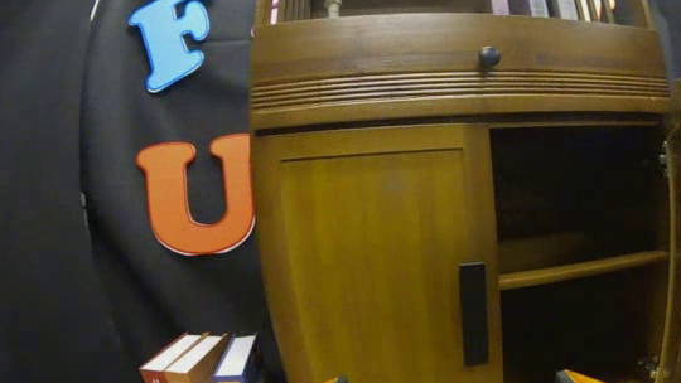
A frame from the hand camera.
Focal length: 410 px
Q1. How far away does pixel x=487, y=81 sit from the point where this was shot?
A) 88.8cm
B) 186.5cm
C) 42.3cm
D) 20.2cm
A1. C

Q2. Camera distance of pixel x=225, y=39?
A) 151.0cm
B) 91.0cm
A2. B

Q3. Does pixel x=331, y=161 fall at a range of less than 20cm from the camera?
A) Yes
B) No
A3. B

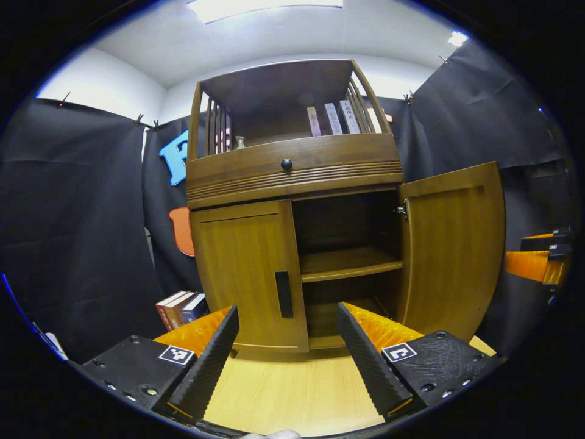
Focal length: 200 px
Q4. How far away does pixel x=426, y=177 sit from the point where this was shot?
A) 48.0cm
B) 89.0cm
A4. B

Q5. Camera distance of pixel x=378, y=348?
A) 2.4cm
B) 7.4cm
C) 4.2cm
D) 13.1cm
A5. B

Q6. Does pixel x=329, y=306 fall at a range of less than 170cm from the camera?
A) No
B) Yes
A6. B

